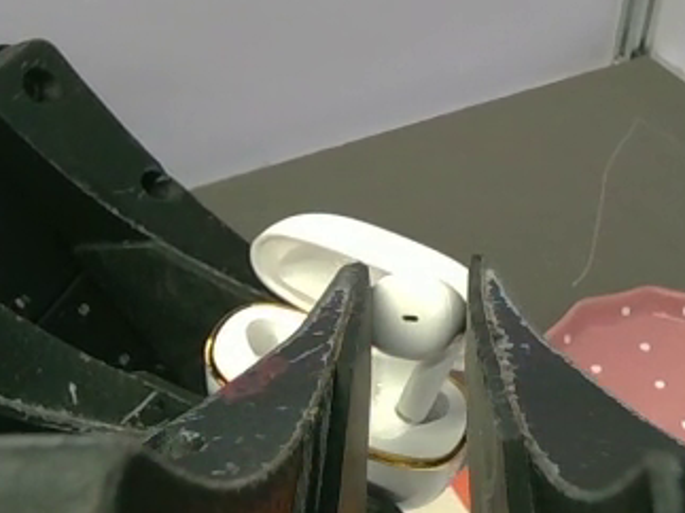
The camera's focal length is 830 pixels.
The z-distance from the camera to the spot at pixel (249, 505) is 4.9 centimeters.
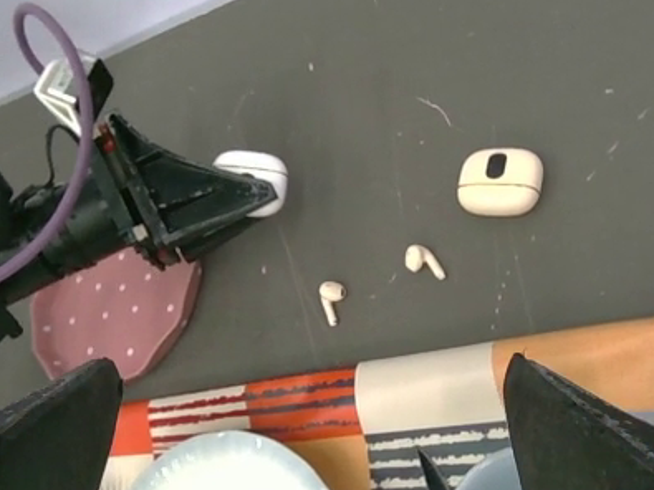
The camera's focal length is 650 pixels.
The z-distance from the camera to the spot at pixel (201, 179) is 43.9 centimeters.
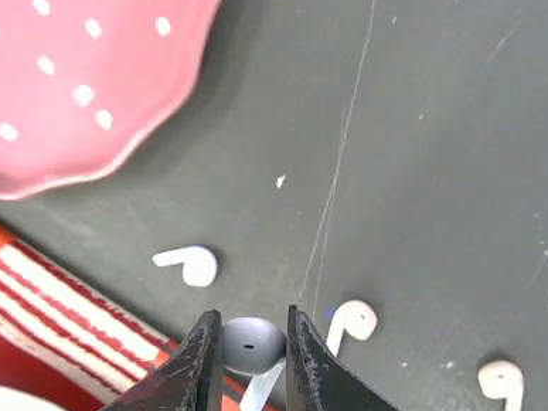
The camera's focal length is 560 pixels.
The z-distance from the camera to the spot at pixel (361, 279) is 25.4 centimeters.
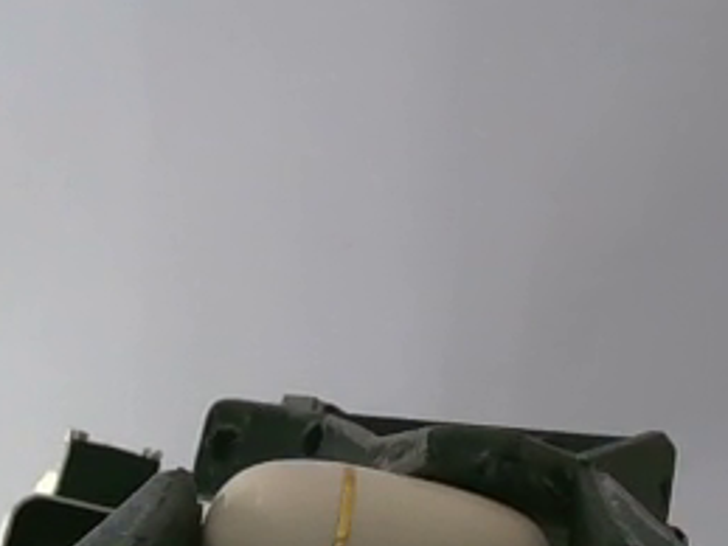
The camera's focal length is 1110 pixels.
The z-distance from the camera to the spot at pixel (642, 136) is 66.0 centimeters.
